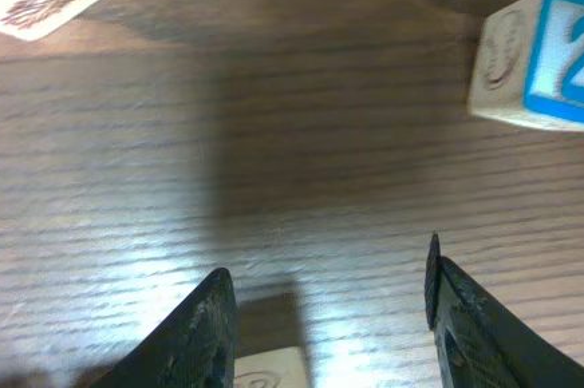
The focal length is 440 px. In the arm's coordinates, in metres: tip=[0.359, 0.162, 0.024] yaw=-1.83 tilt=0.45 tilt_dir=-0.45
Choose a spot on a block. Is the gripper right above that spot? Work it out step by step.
Block: at (565, 44)
Going straight down, the gripper lands at: (312, 266)
Error right in the image ≈ 0.056 m
Error up in the image ≈ 0.058 m
Image right, in the arm's axes = (cos(yaw), sin(yaw)) = (cos(-1.83), sin(-1.83)) = (-0.256, -0.967)
Image up, in the arm's axes = (-sin(yaw), cos(yaw)) = (0.967, -0.256)
Move = error right × image right + error up × image up = 0.056 × (-0.256, -0.967) + 0.058 × (0.967, -0.256) = (0.042, -0.069) m
Target = tip + move = (0.359, 0.162) + (0.042, -0.069) = (0.401, 0.093) m
Distance to move = √(0.042² + (-0.069)²) = 0.081 m
Lined up (within 0.02 m)? 0.081 ≥ 0.02, so no
